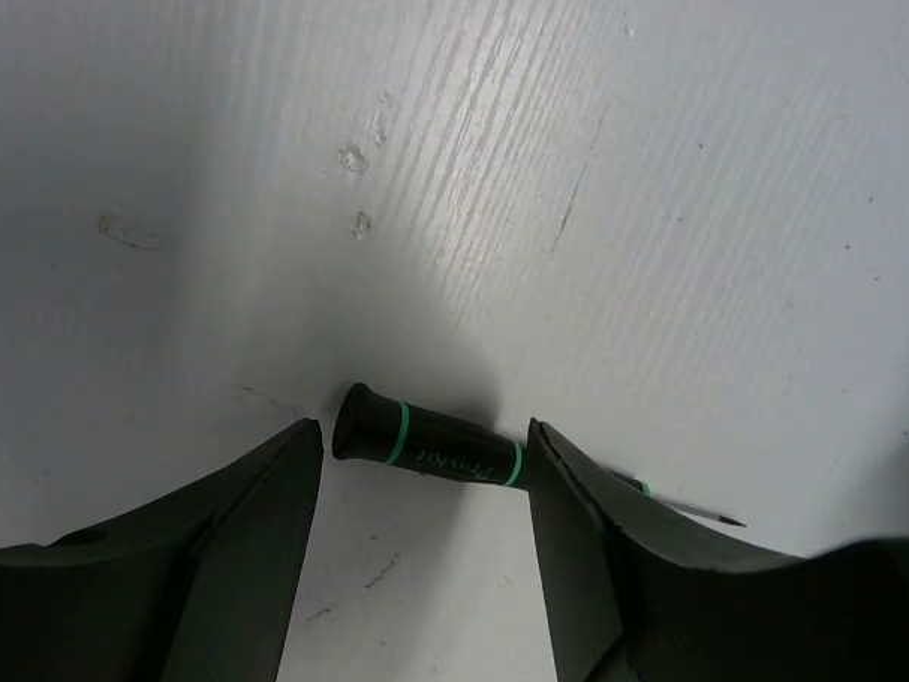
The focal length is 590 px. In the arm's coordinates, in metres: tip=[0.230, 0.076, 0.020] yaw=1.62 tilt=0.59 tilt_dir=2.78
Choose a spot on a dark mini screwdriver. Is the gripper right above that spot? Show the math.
Dark mini screwdriver: at (432, 445)
Going straight down, the gripper lands at: (421, 433)
Error right in the image ≈ 0.002 m
Error up in the image ≈ -0.002 m
Image right, in the arm's axes = (cos(yaw), sin(yaw)) = (cos(1.62), sin(1.62)) = (-0.049, 0.999)
Image up, in the arm's axes = (-sin(yaw), cos(yaw)) = (-0.999, -0.049)
Move = error right × image right + error up × image up = 0.002 × (-0.049, 0.999) + (-0.002) × (-0.999, -0.049) = (0.002, 0.002) m
Goal = tip + move = (0.230, 0.076) + (0.002, 0.002) = (0.232, 0.078) m
Length of the move = √(0.002² + 0.002²) = 0.003 m
Lined up (within 0.02 m)? 0.003 < 0.02, so yes
